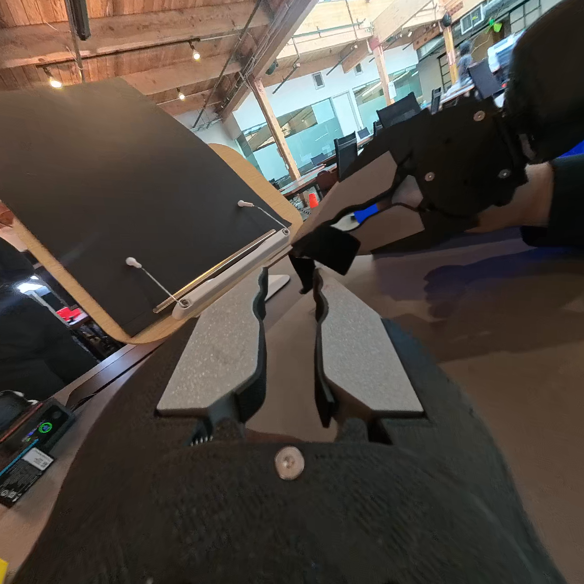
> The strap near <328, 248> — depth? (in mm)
Roughly 192 mm.
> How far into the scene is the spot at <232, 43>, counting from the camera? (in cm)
It's 451.9 cm away.
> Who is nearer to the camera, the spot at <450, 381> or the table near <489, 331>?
The spot at <450, 381>, I think.
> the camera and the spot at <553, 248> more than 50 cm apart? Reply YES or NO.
NO.
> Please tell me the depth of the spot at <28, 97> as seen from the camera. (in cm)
The camera is 37.6 cm from the spot at <28, 97>.
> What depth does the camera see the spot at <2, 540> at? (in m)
Maybe 0.232 m.
